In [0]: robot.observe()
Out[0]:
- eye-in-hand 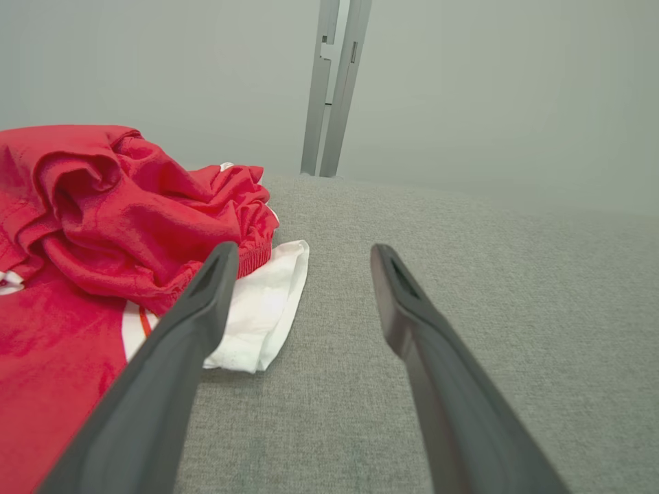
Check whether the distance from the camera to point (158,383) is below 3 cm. No.
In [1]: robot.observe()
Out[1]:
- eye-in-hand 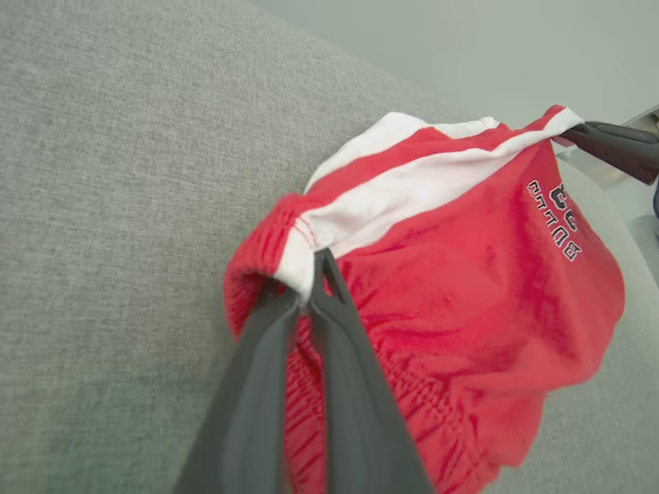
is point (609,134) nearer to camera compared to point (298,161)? No.
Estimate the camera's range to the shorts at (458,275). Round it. 18 cm, roughly.
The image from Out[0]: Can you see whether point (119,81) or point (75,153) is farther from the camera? That's point (119,81).
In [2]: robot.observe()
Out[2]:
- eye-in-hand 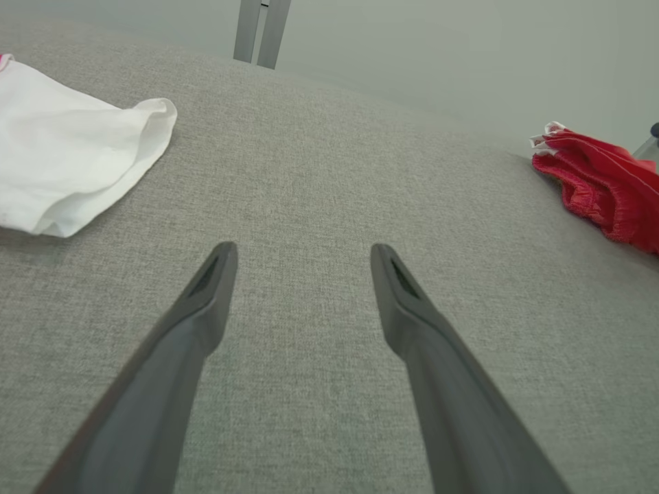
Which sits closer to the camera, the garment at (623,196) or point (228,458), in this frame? Point (228,458) is the nearer one.
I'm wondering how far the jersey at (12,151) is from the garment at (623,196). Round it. About 44 cm, straight-line.
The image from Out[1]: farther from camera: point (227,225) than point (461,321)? No.
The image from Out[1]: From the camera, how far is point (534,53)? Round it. Its depth is about 62 cm.
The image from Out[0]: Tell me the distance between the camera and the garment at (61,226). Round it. Looks like 17 cm.
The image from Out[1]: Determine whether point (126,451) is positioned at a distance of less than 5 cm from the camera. No.
